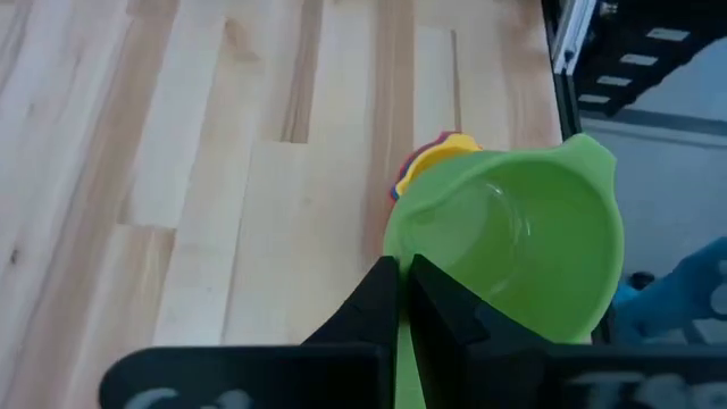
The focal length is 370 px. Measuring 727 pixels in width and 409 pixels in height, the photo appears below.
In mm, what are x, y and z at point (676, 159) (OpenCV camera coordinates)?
(1106, -174, 1300)

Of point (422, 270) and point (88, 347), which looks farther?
point (88, 347)

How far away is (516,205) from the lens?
0.426ft

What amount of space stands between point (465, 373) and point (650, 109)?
172.1 cm

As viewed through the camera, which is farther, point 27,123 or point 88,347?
point 27,123

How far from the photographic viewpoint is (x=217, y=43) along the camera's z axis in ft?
1.060

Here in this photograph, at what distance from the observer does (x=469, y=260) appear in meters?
0.136

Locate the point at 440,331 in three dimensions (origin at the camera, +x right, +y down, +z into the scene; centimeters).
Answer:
(1.4, 2.4, 7.1)

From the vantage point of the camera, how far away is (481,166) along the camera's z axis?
0.100 metres

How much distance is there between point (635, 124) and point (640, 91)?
1031 mm

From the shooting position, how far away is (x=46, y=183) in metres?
0.267

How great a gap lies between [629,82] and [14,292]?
688 millimetres

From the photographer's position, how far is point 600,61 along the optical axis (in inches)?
18.37

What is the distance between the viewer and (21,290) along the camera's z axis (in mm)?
243

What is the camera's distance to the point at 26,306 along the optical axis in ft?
0.789

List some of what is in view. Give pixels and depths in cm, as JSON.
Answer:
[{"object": "bowl", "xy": [512, 256], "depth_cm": 13.3}]

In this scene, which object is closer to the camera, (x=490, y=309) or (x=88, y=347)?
(x=490, y=309)

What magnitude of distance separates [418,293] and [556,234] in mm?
65
